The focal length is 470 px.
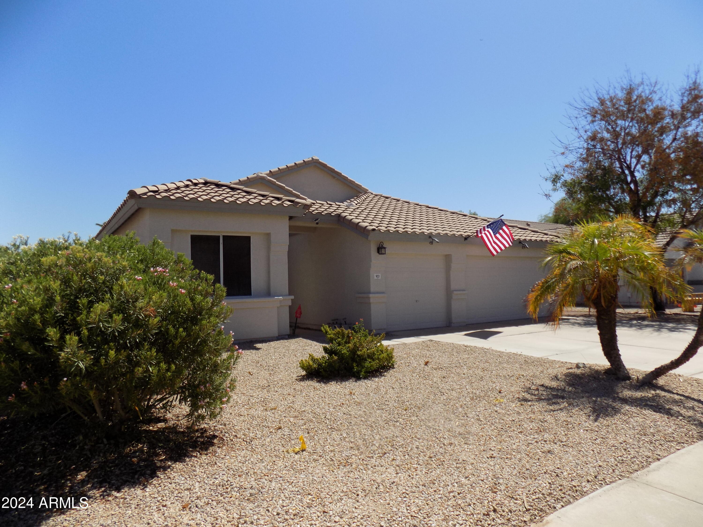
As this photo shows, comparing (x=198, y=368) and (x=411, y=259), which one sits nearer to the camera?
(x=198, y=368)

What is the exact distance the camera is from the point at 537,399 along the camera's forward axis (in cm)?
603

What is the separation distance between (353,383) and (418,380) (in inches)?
38.6

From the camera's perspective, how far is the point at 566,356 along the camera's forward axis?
9.08 metres

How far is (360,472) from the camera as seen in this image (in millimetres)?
4055

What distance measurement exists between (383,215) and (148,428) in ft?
34.6

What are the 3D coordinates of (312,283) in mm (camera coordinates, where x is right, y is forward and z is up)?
(-1283, 15438, -663)

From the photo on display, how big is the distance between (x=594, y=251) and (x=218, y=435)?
5724 mm

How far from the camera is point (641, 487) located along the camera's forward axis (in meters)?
3.81

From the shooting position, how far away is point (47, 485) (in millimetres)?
3811

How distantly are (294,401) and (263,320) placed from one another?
5532 mm

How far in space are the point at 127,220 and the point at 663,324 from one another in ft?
52.4

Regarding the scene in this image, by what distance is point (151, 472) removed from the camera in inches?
159

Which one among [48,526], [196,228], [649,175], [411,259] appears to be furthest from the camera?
[649,175]

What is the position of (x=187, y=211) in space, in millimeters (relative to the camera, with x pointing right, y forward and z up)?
(-3700, 10531, 1177)

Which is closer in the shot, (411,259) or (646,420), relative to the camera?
(646,420)

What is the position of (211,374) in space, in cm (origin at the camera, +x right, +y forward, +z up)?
(-138, 460, -109)

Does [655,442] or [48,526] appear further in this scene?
[655,442]

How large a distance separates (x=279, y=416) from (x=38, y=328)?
2761 mm

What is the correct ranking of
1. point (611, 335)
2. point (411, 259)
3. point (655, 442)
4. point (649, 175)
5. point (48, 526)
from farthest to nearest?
point (649, 175), point (411, 259), point (611, 335), point (655, 442), point (48, 526)

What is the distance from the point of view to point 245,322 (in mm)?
11195

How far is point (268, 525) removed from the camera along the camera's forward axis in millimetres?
3223

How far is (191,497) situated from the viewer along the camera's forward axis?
3615 mm
